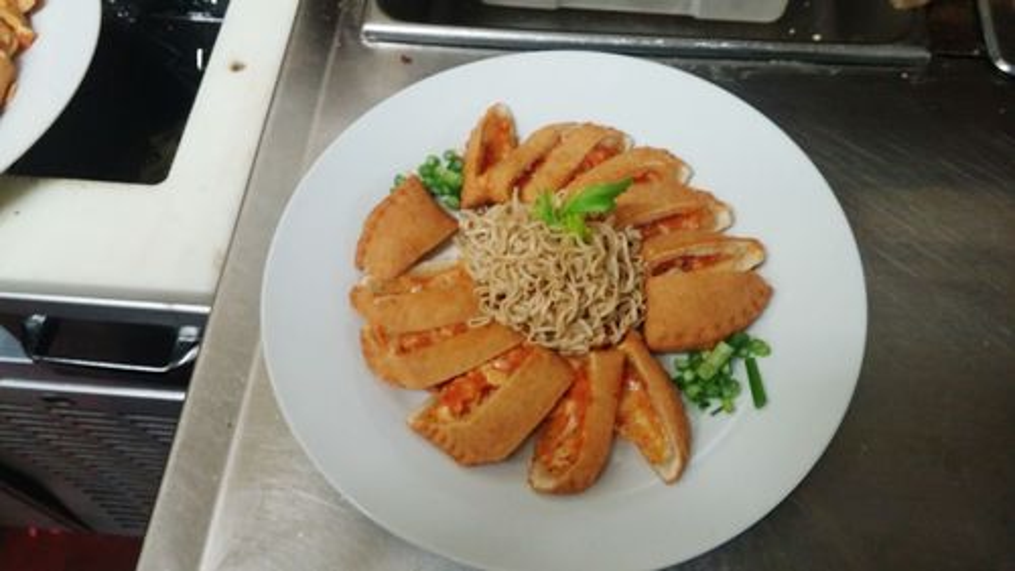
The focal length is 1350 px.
Distance from the parsley sprig located at [579, 206] to the green herb garnish located at [719, 372]?
Options: 9 inches | 4 inches
=> 4 inches
Give the 3D distance separating the fried pastry located at [494, 405] and the cooked noodle located at [553, 279].
Options: 4 inches | 6 inches
=> 4 inches
Length of the cooked noodle (longest side)?
Options: 4 inches | 2 inches
=> 4 inches
